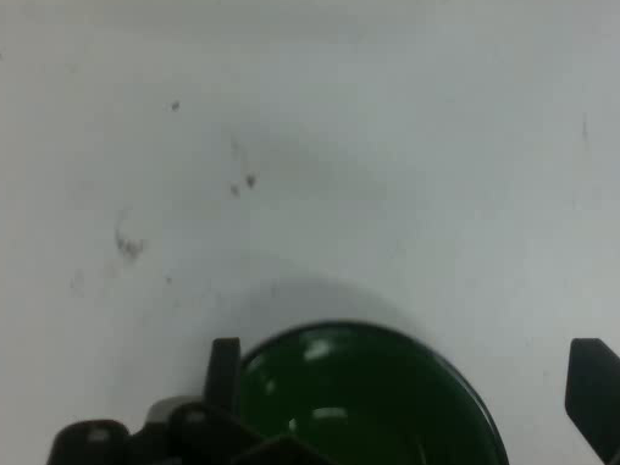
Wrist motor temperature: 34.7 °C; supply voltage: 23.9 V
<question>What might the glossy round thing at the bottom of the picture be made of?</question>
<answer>Possibly glazed ceramic or shiny plastic</answer>
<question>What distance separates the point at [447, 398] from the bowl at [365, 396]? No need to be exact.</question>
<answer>Around 0.04 meters</answer>
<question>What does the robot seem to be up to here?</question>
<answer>Possibly reaching to grasp the rounded item</answer>
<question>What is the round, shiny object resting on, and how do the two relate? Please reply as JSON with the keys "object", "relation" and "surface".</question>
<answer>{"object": "green bowl", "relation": "on", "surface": "white surface"}</answer>
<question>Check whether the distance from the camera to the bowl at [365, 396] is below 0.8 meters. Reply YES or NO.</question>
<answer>YES</answer>
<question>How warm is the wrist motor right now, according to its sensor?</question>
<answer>34.7 °C</answer>
